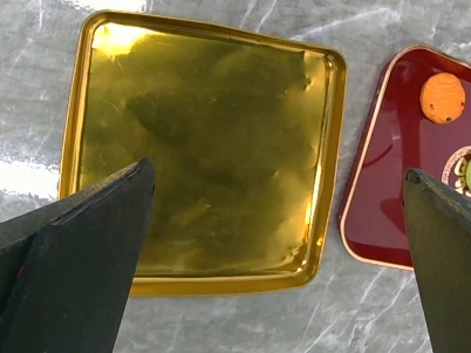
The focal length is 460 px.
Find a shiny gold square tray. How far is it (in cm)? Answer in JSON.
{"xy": [232, 111], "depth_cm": 31.3}
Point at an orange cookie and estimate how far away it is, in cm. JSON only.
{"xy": [443, 94], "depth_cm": 36.6}
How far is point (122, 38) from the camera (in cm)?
28.1
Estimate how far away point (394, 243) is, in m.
0.372
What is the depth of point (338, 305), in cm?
36.3
